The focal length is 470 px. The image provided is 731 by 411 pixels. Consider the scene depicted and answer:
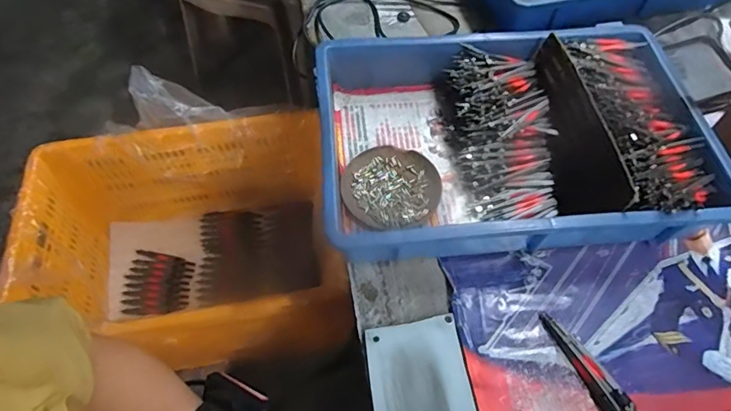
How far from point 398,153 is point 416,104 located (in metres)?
0.096

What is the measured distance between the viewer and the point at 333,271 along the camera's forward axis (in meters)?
0.688

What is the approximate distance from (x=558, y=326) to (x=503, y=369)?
7.4 centimetres

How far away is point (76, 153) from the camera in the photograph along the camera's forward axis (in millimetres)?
813

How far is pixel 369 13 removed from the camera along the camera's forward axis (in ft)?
2.456

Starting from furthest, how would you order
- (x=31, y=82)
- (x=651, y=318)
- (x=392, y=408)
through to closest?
(x=31, y=82)
(x=651, y=318)
(x=392, y=408)

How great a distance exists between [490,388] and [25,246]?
0.698 m

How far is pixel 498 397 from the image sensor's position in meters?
0.448

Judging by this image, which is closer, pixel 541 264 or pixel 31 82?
pixel 541 264

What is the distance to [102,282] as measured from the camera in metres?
0.917

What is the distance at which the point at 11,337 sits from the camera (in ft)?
0.930

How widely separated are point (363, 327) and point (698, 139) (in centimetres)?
42.4

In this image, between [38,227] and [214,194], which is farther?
[214,194]

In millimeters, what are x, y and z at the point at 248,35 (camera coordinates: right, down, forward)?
(-399, -580, 1612)

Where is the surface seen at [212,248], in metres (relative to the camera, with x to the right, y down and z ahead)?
(-0.314, 0.089, 0.972)

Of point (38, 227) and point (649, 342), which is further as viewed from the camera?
point (38, 227)

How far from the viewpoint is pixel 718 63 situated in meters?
0.651

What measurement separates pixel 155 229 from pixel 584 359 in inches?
33.02

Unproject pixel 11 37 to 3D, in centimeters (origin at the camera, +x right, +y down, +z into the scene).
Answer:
(-122.1, -57.9, 163.0)

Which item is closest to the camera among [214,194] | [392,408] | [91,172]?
[392,408]

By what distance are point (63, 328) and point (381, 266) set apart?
0.291 m

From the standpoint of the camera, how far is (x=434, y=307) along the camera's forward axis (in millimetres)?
494

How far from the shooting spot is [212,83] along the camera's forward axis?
163.1 centimetres
